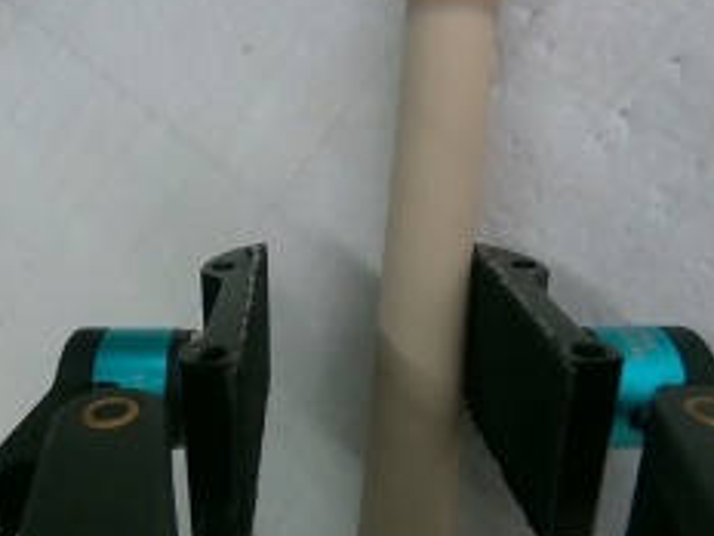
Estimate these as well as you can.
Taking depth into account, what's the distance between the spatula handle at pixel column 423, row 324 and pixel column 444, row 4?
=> 5.8 centimeters
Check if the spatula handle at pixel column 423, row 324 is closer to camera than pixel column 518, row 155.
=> Yes
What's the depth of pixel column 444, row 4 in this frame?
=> 11.6 centimeters
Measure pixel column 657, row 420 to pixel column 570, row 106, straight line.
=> 6.1 centimeters
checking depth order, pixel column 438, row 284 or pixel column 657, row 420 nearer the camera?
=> Pixel column 657, row 420
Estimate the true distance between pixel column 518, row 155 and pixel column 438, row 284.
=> 3.5 centimeters
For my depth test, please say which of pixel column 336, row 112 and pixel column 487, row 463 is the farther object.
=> Pixel column 336, row 112
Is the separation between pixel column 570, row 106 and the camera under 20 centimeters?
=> Yes
